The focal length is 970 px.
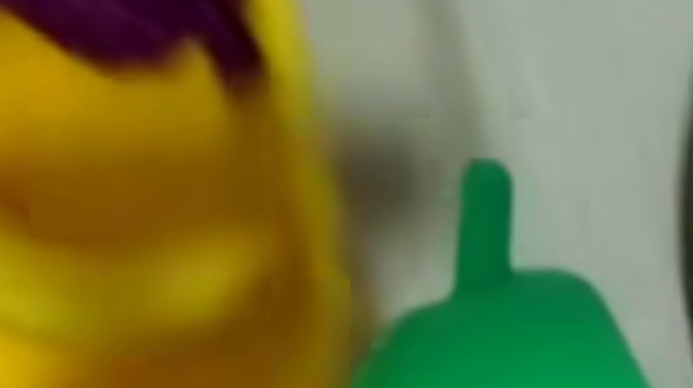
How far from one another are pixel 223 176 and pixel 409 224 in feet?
0.20

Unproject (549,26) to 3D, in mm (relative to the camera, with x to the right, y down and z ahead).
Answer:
(65, -56, 310)

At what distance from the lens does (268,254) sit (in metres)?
0.29

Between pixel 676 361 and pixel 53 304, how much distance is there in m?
0.20

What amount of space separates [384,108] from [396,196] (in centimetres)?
2.9

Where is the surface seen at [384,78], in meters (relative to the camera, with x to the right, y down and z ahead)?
(0.012, -0.038, 0.316)

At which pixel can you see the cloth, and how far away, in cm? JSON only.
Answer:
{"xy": [379, 21], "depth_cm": 31.6}

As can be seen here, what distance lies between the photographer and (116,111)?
0.33 meters

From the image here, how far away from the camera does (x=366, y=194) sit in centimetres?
31.6

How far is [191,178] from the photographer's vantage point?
0.32m

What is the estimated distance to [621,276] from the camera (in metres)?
0.30

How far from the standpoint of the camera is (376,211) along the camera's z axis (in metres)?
0.32

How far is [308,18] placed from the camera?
1.050ft

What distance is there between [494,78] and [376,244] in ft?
0.22

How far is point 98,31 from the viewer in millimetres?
303
